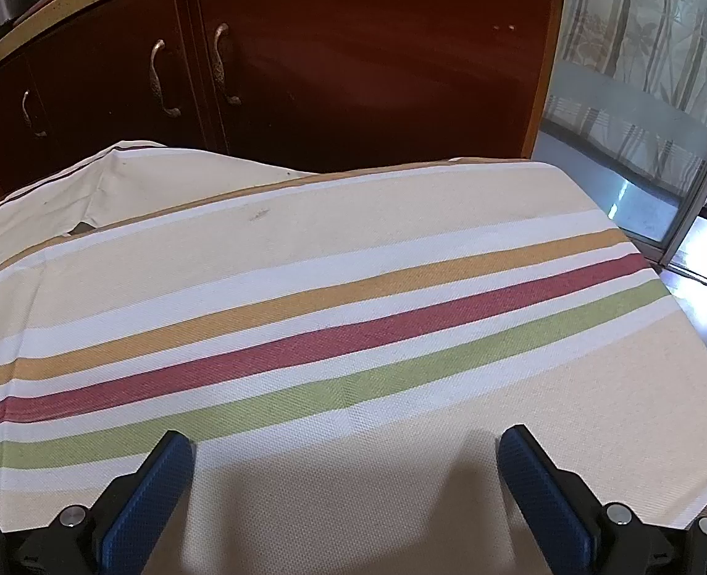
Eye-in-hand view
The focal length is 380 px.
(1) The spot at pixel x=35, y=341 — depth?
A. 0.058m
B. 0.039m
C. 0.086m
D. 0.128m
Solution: D
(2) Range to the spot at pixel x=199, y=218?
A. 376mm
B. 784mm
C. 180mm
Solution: C
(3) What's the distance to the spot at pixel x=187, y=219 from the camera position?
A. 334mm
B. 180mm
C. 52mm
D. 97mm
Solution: B
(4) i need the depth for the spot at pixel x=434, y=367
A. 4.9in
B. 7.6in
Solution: A
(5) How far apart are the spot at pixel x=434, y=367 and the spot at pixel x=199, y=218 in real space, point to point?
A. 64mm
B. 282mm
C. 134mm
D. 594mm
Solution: C
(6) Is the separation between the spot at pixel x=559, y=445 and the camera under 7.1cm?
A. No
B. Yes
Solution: A
